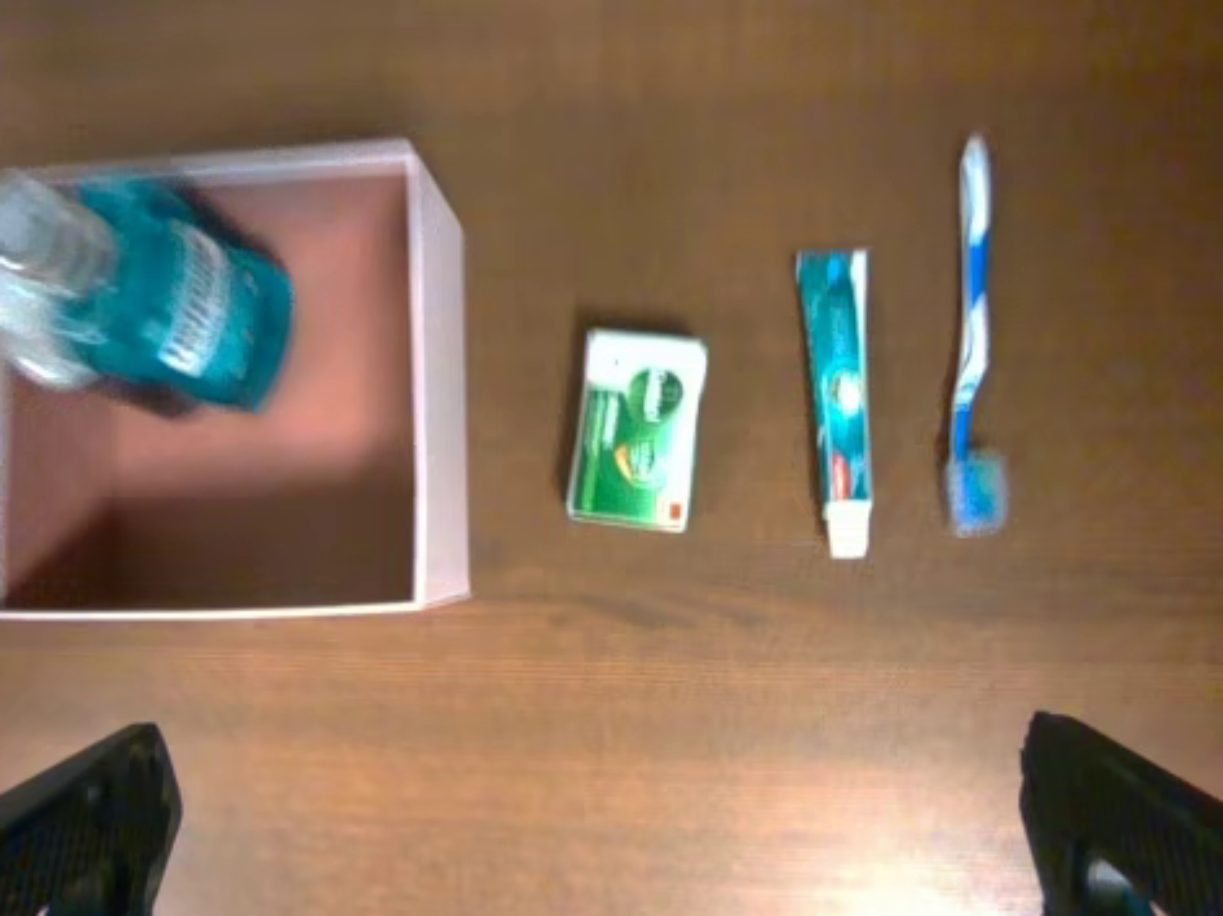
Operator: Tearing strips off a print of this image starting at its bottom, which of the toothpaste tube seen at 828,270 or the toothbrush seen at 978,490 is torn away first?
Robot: the toothbrush
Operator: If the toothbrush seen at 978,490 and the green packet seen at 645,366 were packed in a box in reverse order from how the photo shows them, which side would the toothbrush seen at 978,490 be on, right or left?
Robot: left
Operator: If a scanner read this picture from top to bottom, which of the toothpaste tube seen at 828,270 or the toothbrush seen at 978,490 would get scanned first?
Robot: the toothpaste tube
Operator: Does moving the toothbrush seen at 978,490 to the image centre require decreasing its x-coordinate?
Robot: yes
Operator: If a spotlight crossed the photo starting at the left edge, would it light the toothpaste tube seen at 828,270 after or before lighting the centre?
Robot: after
